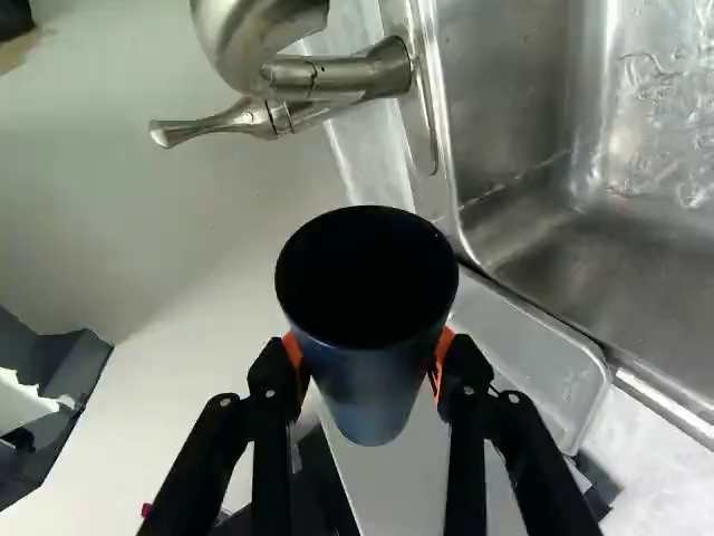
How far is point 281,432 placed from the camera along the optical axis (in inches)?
4.21

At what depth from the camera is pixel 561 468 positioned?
9.2cm

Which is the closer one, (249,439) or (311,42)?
(249,439)

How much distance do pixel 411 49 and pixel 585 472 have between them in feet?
1.937

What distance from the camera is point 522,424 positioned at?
0.108 m

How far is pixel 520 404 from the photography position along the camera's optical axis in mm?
117

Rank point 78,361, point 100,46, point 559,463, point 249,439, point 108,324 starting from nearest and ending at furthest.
point 559,463 → point 249,439 → point 100,46 → point 78,361 → point 108,324

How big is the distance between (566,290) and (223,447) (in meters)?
0.357

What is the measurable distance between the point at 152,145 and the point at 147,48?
3.97 inches

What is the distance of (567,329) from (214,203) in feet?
1.492

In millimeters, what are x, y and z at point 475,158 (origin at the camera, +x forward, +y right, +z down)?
(335, 137, -152)

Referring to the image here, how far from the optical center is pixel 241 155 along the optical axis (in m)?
0.365

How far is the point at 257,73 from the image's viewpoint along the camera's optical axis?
146 millimetres

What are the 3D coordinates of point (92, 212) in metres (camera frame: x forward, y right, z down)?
(0.322, -0.338, -0.082)

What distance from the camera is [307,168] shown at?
40.8 cm

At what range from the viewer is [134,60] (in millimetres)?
282

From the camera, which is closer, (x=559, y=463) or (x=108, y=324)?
(x=559, y=463)
